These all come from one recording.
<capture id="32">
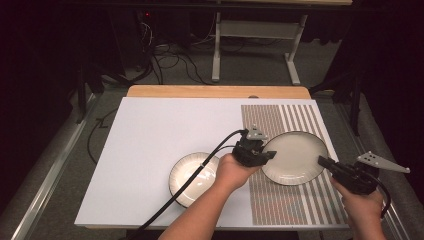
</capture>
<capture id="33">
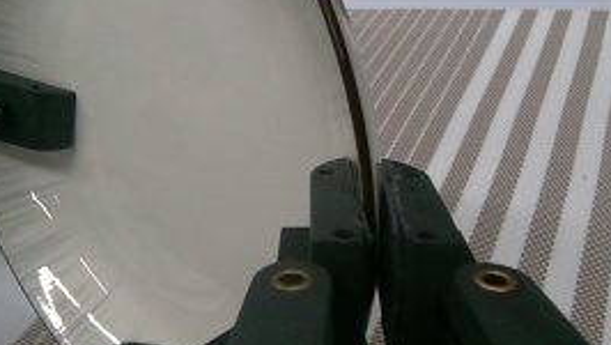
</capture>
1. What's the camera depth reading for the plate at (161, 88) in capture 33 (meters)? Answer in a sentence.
That's 0.166 meters.
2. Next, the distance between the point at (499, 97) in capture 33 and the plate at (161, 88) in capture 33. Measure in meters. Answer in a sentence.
It comes to 0.201 meters.
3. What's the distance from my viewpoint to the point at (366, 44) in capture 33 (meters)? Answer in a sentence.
The camera is 0.375 meters from the point at (366, 44) in capture 33.
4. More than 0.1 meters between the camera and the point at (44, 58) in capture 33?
yes
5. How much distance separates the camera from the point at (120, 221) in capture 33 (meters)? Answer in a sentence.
The camera is 0.183 meters from the point at (120, 221) in capture 33.
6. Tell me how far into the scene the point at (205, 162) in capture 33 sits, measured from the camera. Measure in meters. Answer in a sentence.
The point at (205, 162) in capture 33 sits about 0.163 meters away.
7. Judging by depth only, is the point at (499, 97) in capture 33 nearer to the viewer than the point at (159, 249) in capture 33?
no
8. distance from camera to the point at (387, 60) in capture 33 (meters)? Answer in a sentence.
I'd estimate 0.350 meters.
